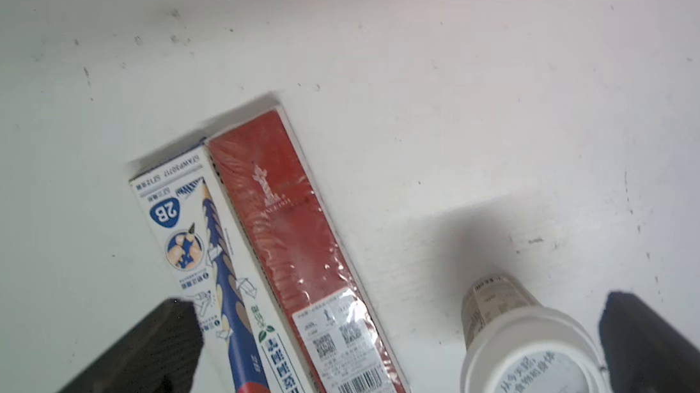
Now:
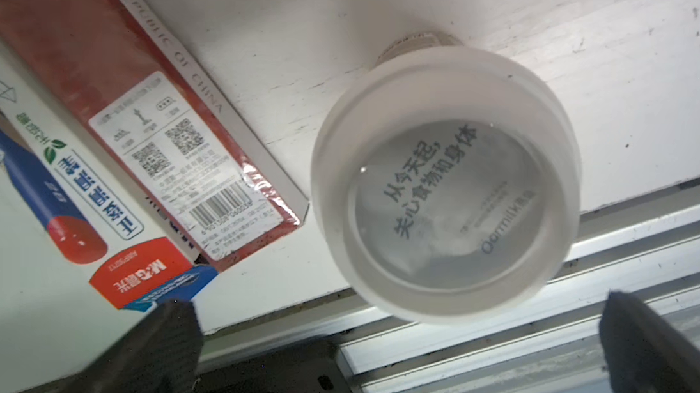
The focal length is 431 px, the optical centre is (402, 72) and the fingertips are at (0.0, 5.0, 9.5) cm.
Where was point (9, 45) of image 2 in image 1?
[264, 263]
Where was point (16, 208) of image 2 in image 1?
[222, 373]
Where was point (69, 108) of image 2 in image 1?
[284, 305]
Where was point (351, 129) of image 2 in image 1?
[492, 352]
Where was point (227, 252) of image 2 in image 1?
out of view
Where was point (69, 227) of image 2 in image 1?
[253, 392]
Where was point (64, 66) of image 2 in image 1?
[291, 278]
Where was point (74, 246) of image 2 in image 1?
out of view
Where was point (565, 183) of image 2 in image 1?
[600, 391]
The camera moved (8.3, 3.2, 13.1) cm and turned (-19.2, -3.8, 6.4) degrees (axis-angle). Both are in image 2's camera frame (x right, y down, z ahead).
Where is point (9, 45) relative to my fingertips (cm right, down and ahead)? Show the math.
In image 1: (264, 263)
Lens distortion: small
Without the rotation = (264, 263) rotated by (19.2, 3.8, -6.4) degrees = (318, 117)
Disparity in x = 318 - 9 = 309 px
Pixels from centre = 318 - 402 = -84 px
Depth = (focal length · move right - pixels from centre · move ahead) / disparity = (431 · 8.3 - (-84) · 13.1) / 309 = (3577.3 - (-1100.4)) / 309 = 4677.7 / 309 = 15.1 cm
Right of the camera = (x - centre x) · depth / focal length = (9 - 402) · 15.1 / 431 = -13.8 cm
Down from the camera = (y - centre y) · depth / focal length = (45 - 72) · 15.1 / 431 = -0.9 cm
From the fingertips = (right, down, depth) - fingertips = (-13.8, -0.9, 15.1) - (0.0, 5.0, 9.5) = (-13.8, -5.9, 5.6) cm
Between the fingers? no
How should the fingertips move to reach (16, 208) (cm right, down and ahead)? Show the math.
In image 1: (222, 373)
Lens distortion: small
Without the rotation = (222, 373) rotated by (19.2, 3.8, -6.4) degrees = (300, 203)
Disparity in x = 300 - 16 = 284 px
Pixels from centre = 300 - 402 = -102 px
Depth = (focal length · move right - pixels from centre · move ahead) / disparity = (431 · 8.3 - (-102) · 13.1) / 284 = (3577.3 - (-1336.2)) / 284 = 4913.5 / 284 = 17.3 cm
Right of the camera ≈ -15.5 cm
Down from the camera ≈ 5.1 cm
From the fingertips = (right, down, depth) - fingertips = (-15.5, 5.1, 17.3) - (0.0, 5.0, 9.5) = (-15.5, 0.1, 7.8) cm
Between the fingers? no
